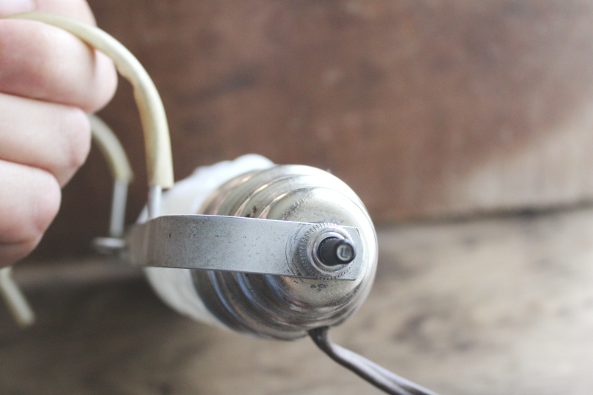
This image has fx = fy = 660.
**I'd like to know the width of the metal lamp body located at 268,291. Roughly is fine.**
~2 inches

